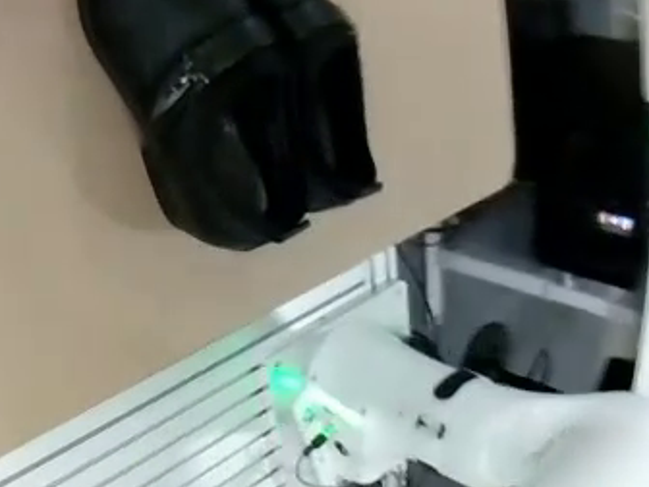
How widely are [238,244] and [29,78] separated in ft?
0.548

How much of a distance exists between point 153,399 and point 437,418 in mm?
288

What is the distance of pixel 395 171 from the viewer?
64.9 cm

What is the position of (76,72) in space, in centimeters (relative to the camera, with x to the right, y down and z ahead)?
(-15.1, -11.0, 41.1)

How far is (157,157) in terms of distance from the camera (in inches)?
16.76

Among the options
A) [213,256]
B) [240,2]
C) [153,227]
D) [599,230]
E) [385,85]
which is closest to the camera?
[240,2]

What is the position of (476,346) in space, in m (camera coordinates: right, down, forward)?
(0.567, 0.372, 2.542)

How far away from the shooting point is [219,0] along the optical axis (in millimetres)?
397

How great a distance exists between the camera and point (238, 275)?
0.536m

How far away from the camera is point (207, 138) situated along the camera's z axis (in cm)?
39.9

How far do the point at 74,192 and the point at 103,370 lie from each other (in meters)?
0.128

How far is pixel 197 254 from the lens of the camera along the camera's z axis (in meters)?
0.504

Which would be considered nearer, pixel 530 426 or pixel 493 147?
pixel 530 426

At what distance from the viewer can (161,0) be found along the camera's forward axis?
387mm

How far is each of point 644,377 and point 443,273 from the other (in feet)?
2.663

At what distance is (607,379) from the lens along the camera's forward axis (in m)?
2.263

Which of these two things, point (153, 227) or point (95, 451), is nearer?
point (153, 227)

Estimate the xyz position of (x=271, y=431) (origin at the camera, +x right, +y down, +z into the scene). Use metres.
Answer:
(-0.060, 0.217, 0.789)

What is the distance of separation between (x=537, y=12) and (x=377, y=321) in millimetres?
1918

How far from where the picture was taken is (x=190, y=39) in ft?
1.277

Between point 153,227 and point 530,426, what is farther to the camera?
point 530,426

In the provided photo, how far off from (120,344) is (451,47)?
0.433 metres

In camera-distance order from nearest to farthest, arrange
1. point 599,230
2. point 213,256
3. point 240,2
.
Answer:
point 240,2 → point 213,256 → point 599,230
